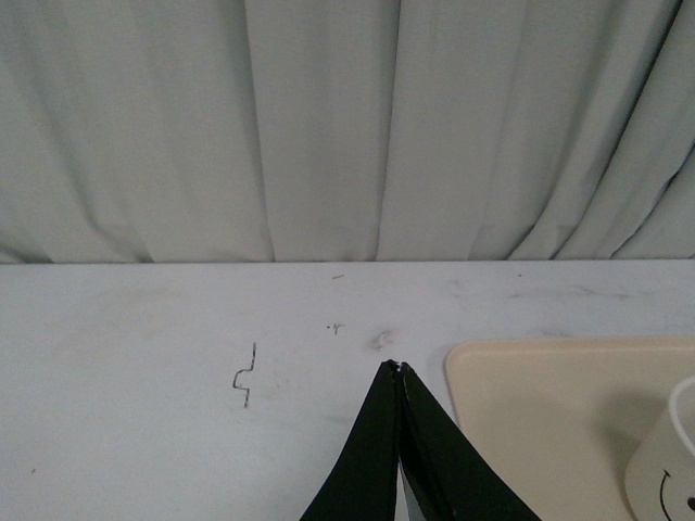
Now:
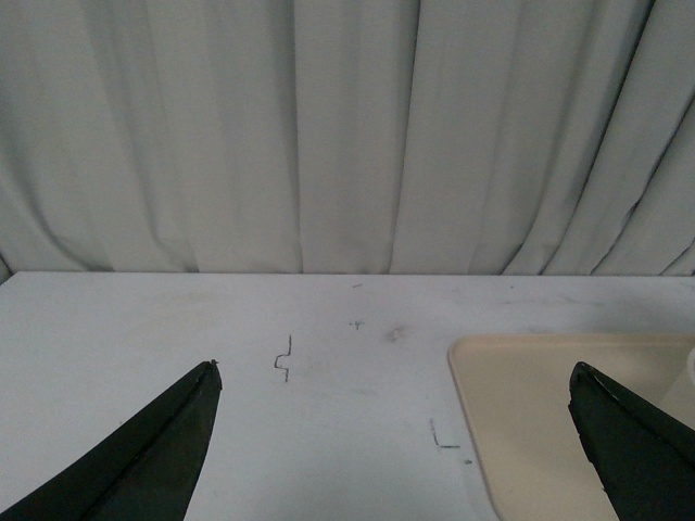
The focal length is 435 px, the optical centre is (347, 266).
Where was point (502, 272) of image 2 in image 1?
[508, 257]
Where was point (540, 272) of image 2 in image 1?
[553, 257]
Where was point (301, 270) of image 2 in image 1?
[272, 258]
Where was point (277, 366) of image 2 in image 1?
[236, 385]
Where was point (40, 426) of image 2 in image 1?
out of view
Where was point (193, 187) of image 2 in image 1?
[129, 163]
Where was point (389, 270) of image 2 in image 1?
[376, 257]
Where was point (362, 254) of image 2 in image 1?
[343, 239]
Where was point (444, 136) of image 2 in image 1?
[441, 94]
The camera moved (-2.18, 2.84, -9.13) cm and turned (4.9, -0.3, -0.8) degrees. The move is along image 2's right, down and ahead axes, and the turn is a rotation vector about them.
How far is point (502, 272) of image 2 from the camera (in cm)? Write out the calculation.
Match in image 1: (508, 257)
Lens distortion: small
Corrected for the turn = (508, 257) rotated by (-4.9, 0.3, 0.8) degrees = (511, 297)
Shift in y = 297 - 272 = 25 px
Pixels from centre = 297 - 266 = 31 px
Depth = (focal length * move down - pixels from centre * move ahead) / shift = (435 * 2.84 - 31 * (-9.13)) / 25 = (1235.4 - (-283.03)) / 25 = 1518.43 / 25 = 60.7 cm
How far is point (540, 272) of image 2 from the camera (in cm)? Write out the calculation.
Match in image 1: (553, 257)
Lens distortion: small
Corrected for the turn = (553, 257) rotated by (-4.9, 0.3, 0.8) degrees = (556, 297)
Shift in y = 297 - 272 = 25 px
Pixels from centre = 297 - 266 = 31 px
Depth = (focal length * move down - pixels from centre * move ahead) / shift = (435 * 2.84 - 31 * (-9.13)) / 25 = (1235.4 - (-283.03)) / 25 = 1518.43 / 25 = 60.7 cm
